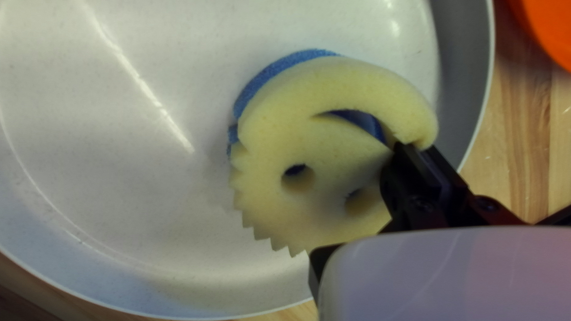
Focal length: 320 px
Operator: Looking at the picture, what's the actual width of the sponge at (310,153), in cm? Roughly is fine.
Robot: 8 cm wide.
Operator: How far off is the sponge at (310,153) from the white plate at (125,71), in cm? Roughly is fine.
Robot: Roughly 9 cm in a straight line.
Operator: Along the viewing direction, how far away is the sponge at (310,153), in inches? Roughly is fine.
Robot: The camera is 6 in from the sponge at (310,153).
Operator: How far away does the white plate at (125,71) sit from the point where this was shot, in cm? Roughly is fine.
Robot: Looks like 14 cm.
